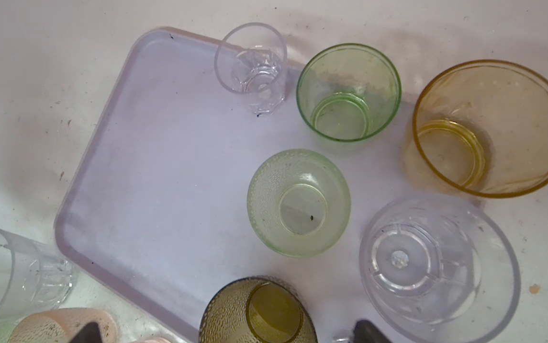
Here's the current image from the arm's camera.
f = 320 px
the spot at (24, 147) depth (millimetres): 374
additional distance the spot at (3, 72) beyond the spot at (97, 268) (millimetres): 70
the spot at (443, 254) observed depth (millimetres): 286
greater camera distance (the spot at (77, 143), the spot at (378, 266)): spot at (77, 143)
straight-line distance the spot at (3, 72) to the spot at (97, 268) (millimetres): 311
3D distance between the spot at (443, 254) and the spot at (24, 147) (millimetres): 475
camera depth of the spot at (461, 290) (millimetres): 250
